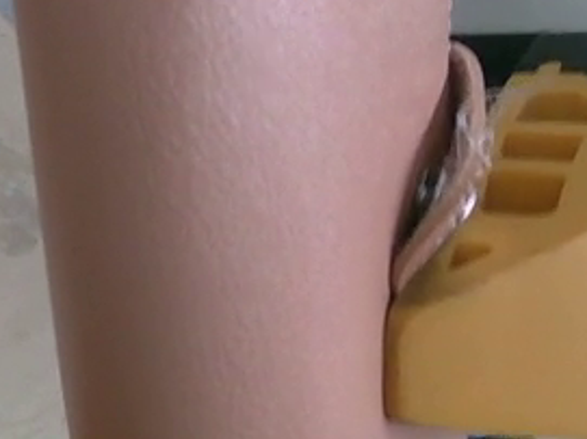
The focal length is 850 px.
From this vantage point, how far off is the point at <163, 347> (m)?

0.068 m.

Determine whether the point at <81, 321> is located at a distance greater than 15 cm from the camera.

No.

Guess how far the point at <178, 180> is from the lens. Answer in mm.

63 mm.

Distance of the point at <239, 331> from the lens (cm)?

6.9 cm.

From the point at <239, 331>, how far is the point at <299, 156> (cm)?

1.5 cm.

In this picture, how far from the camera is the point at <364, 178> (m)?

0.081 m.

